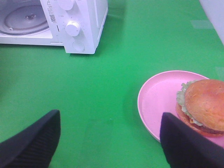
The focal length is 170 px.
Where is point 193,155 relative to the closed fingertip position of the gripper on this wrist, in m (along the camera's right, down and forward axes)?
(0.040, 0.006, -0.035)

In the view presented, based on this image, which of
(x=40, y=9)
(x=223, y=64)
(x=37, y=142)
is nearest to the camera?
(x=37, y=142)

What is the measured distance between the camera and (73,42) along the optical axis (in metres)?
0.50

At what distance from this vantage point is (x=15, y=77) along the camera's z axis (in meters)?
0.50

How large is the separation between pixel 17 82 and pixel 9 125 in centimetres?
13.0

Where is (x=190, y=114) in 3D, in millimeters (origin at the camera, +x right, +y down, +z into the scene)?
(149, 69, 333)

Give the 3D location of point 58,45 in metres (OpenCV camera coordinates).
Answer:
(-0.180, -0.106, 0.589)

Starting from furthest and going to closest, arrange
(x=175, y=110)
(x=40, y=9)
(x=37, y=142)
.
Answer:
(x=40, y=9) > (x=175, y=110) > (x=37, y=142)

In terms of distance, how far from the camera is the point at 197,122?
0.33 meters

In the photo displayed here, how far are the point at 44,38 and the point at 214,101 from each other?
45.9 cm

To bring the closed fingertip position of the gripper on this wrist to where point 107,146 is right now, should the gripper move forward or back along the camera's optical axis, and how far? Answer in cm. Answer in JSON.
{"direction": "forward", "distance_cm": 23.7}

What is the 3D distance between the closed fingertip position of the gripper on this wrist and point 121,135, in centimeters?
26.8

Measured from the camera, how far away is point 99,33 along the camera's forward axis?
561mm

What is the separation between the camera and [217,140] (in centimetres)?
34.6

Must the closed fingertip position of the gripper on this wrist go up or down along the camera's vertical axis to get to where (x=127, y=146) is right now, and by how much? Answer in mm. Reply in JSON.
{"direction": "down", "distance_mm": 109}

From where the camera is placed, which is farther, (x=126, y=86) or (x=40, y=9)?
(x=40, y=9)

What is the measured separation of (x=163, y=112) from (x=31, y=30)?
0.46m

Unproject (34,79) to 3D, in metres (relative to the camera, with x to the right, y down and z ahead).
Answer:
(-0.217, 0.004, 0.494)

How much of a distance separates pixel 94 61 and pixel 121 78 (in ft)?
0.35

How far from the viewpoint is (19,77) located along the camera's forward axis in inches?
19.71

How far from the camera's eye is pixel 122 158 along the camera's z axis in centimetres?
34.2

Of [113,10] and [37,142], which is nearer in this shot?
[37,142]

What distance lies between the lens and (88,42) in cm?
49.7

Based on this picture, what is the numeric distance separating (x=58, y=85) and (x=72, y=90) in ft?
0.14

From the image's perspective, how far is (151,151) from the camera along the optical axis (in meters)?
0.35

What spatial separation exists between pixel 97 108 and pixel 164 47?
11.62 inches

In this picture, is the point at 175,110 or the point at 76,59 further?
the point at 76,59
